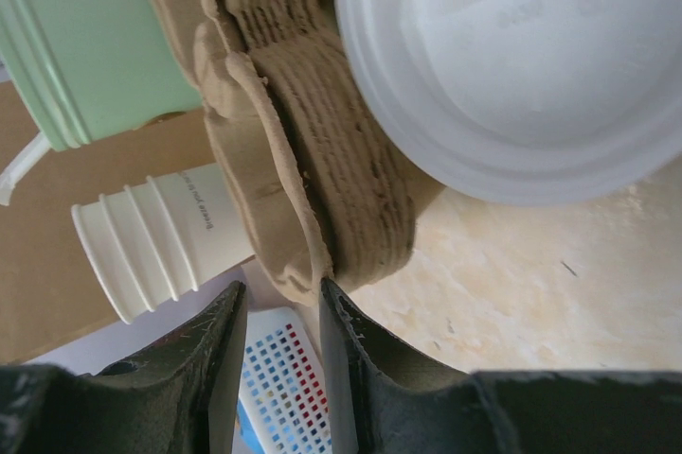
Would a student be correct in claiming the camera is closer to the round white plastic lid than to the cup?
a. no
b. yes
b
If arms enter from the left and right edges of the photo and the nearer arm always does the grasp, should the left arm take the cup?
a. no
b. yes
b
Would a person facing the camera see the round white plastic lid to the left of the cup?
a. no
b. yes
b
If y increases upward from the bottom of the image, is the y of the cup minus the y of the round white plastic lid positive or negative?
a. negative
b. positive
a
If a sonar at the camera pinged, whose echo would come back first, the round white plastic lid or the cup?
a. the cup
b. the round white plastic lid
b
Bucketing x into two bins where bin 0 is the right half, which does the round white plastic lid fall in, column 1 or column 0?
a. column 1
b. column 0
b
